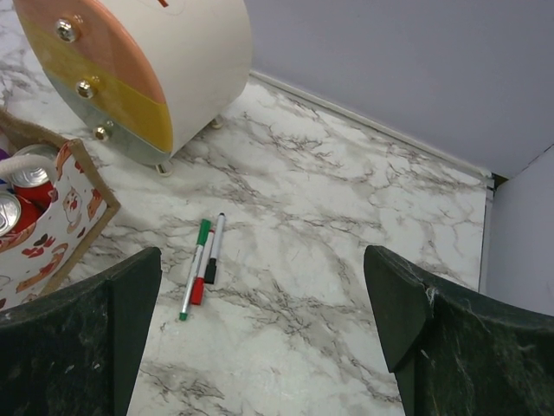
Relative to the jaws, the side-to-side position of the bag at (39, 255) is 9.3 inches to the left.
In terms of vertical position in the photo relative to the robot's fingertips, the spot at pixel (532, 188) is further up.
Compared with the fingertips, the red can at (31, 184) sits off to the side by 9.8 inches to the left.
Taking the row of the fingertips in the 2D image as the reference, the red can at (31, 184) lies above it.
